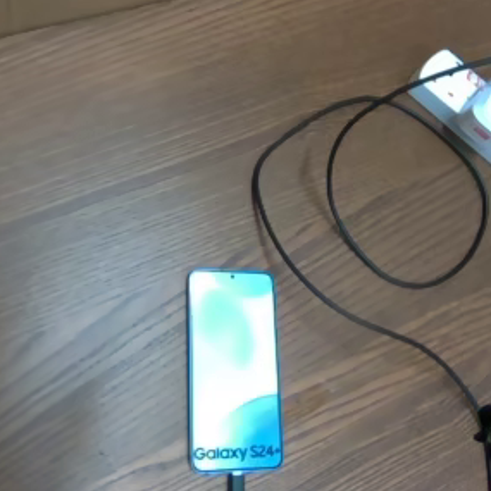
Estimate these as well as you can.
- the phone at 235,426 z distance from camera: 17.5 in
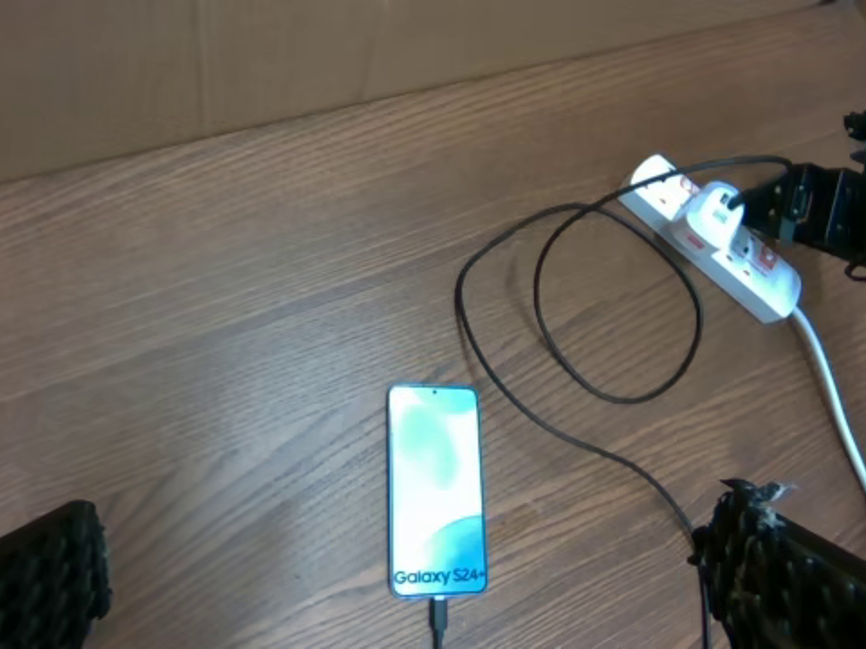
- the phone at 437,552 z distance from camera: 17.4 in
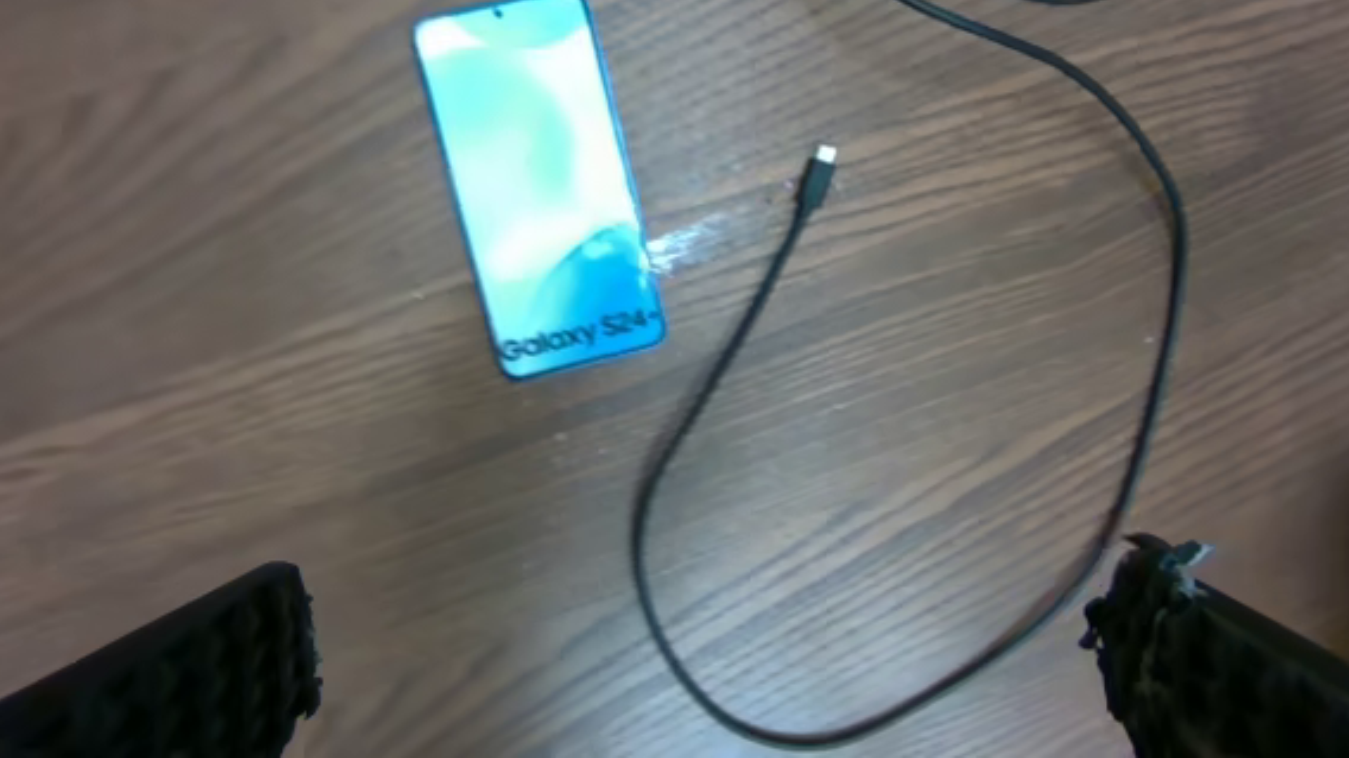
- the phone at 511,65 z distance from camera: 12.8 in
